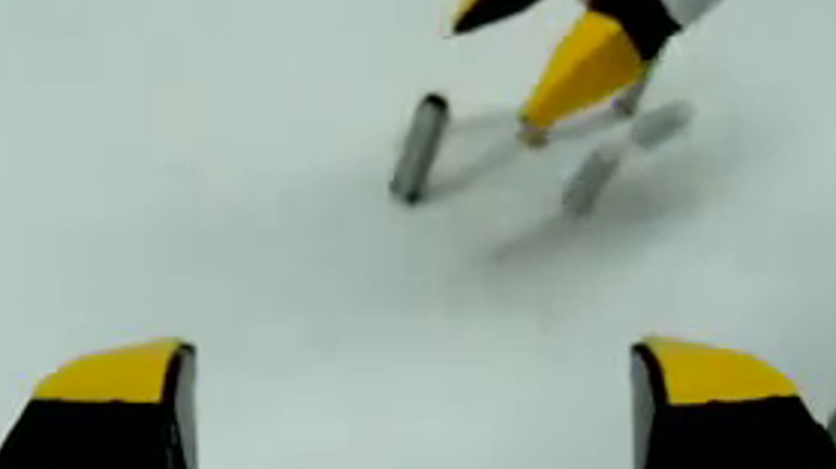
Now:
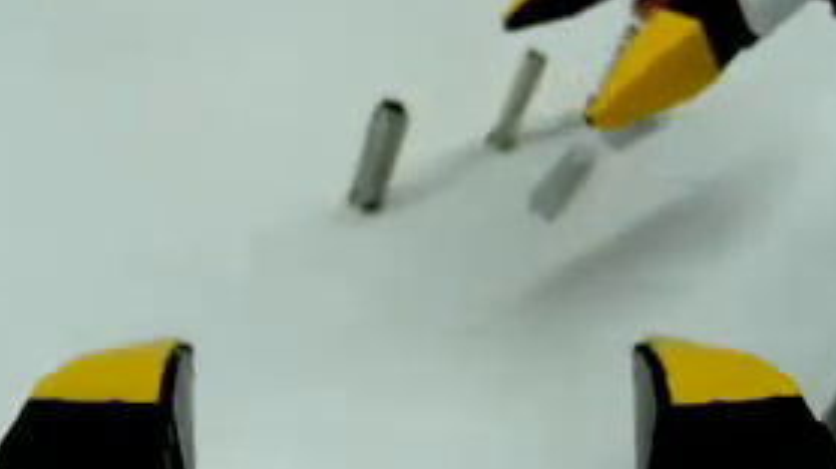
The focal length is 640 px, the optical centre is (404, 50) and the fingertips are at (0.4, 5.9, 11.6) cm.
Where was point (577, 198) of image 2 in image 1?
[604, 194]
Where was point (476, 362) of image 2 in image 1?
[483, 357]
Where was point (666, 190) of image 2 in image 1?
[689, 188]
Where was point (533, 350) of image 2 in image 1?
[545, 345]
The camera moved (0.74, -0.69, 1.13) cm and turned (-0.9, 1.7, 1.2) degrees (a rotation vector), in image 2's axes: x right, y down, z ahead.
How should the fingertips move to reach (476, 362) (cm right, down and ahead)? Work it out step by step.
Same point in image 1: (483, 357)
Lens distortion: too large to triangulate
Depth by eye ~ 22.5 cm
Right of the camera ~ 2.8 cm
Down from the camera ~ 12.0 cm
Offset = (right, down, depth) - fingertips = (2.8, 12.0, 22.5) - (0.4, 5.9, 11.6) = (2.4, 6.1, 10.9) cm
Would the fingertips close on that exact spot? no
